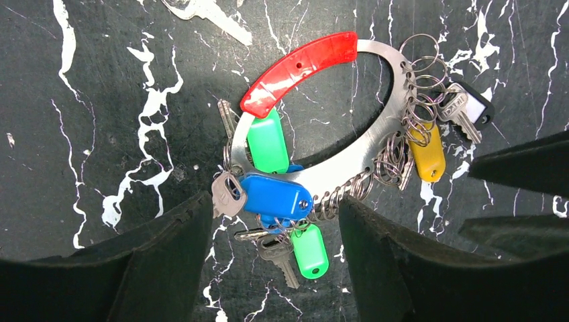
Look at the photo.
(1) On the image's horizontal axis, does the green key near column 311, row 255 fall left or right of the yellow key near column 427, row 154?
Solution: left
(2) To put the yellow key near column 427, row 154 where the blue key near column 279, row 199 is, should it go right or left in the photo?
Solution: left
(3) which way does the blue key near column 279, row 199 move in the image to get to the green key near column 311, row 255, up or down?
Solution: down
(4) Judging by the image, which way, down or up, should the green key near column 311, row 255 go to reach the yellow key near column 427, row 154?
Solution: up
